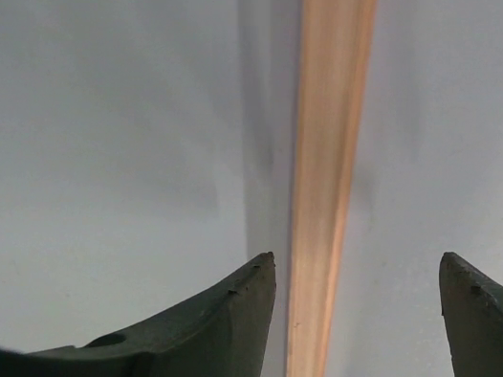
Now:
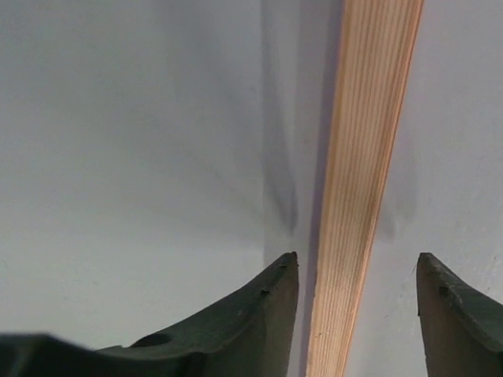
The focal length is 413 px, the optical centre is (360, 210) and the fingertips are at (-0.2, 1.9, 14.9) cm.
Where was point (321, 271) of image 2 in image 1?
[295, 264]
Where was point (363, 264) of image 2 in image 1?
[333, 255]
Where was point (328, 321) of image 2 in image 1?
[305, 310]
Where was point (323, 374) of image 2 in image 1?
[304, 364]
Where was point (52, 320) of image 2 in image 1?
[48, 307]
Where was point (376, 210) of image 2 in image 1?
[341, 208]
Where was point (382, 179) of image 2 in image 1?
[346, 178]
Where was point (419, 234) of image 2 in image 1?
[386, 230]
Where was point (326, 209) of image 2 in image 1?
[297, 205]
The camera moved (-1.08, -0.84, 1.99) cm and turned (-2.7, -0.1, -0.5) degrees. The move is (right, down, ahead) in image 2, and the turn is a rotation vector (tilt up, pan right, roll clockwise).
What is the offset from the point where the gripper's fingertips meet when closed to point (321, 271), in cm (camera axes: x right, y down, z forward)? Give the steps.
Same point in image 1: (295, 264)
Lens distortion: small
Without the rotation = (295, 264) rotated by (2.7, 0.1, 0.5) degrees = (296, 244)
Disparity in y = 244 − 271 = -27 px
Pixels from centre = 244 − 210 = 34 px
Depth = (focal length × move down − pixels from centre × move ahead) ÷ disparity = (413 × (-0.84) − 34 × 1.99) ÷ (-27) = (-346.92 − 67.66) ÷ (-27) = -414.58 ÷ (-27) = 15.4 cm
Right of the camera = (x − centre x) × depth ÷ focal length = (321 − 360) × 15.4 ÷ 413 = -1.5 cm
Down from the camera = (y − centre y) × depth ÷ focal length = (271 − 210) × 15.4 ÷ 413 = 2.3 cm
From the fingertips = (right, down, depth) − fingertips = (-1.5, 2.3, 15.4) − (-0.2, 1.9, 14.9) = (-1.3, 0.4, 0.5) cm
Would closing now pinch that exact spot? yes
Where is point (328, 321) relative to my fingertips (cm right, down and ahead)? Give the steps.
Same point in image 1: (305, 310)
Lens distortion: small
Without the rotation = (305, 310) rotated by (2.7, 0.1, 0.5) degrees = (306, 289)
Disparity in y = 289 − 321 = -32 px
Pixels from centre = 289 − 210 = 79 px
Depth = (focal length × move down − pixels from centre × move ahead) ÷ disparity = (413 × (-0.84) − 79 × 1.99) ÷ (-32) = (-346.92 − 157.21) ÷ (-32) = -504.13 ÷ (-32) = 15.8 cm
Right of the camera = (x − centre x) × depth ÷ focal length = (328 − 360) × 15.8 ÷ 413 = -1.2 cm
Down from the camera = (y − centre y) × depth ÷ focal length = (321 − 210) × 15.8 ÷ 413 = 4.2 cm
From the fingertips = (right, down, depth) − fingertips = (-1.2, 4.2, 15.8) − (-0.2, 1.9, 14.9) = (-1.0, 2.3, 0.9) cm
Would closing now pinch that exact spot? no
